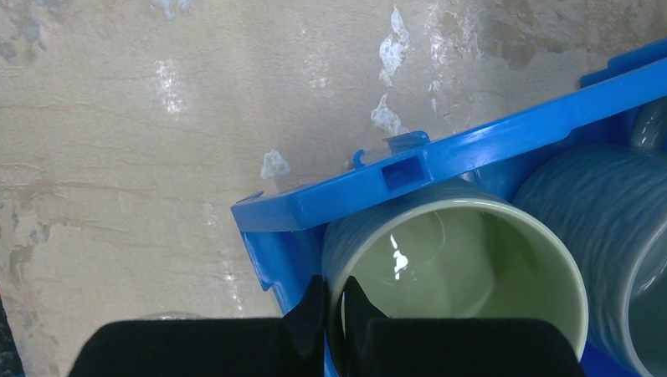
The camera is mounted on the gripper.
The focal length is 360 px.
the surface at <373, 147> camera depth (inches) = 8
the surface at <120, 12> camera depth (inches) = 8
the surface at <305, 141> camera depth (inches) = 8
the surface at <64, 308> camera depth (inches) = 9
the surface at <495, 308> camera depth (inches) = 6
the surface at <382, 132> camera depth (inches) = 8
